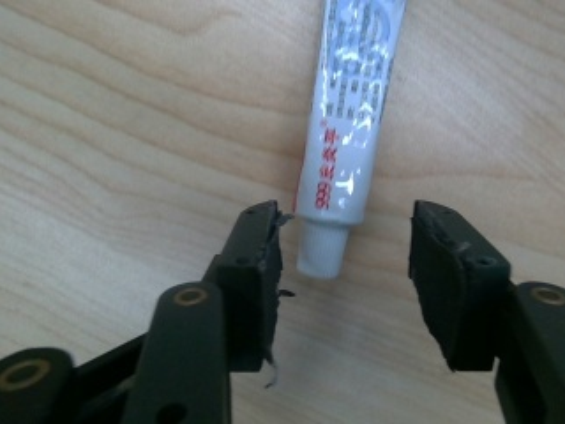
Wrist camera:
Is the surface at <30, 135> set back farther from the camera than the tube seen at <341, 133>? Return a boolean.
True
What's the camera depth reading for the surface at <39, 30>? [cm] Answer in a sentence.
The surface at <39, 30> has a depth from the camera of 11.9 cm.
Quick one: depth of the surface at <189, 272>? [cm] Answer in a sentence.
From the viewpoint of this photo, the surface at <189, 272> is 13.6 cm away.
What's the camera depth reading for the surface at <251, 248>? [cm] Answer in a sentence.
The depth at the surface at <251, 248> is 7.9 cm.
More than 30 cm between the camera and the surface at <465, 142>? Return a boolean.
False
